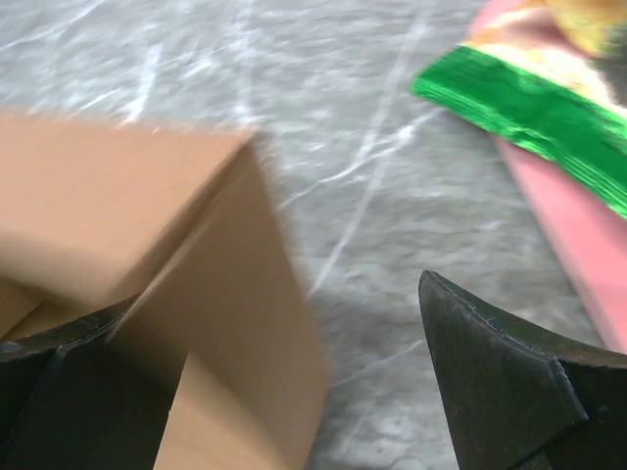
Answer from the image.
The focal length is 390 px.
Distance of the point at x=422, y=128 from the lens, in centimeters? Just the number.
32.2
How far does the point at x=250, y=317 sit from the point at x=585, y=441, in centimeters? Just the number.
10.8
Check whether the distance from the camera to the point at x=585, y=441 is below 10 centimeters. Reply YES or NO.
YES
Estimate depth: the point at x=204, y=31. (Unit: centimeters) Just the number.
40.8
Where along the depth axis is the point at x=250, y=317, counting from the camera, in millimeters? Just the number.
143
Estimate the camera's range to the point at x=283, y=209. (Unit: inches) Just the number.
12.4
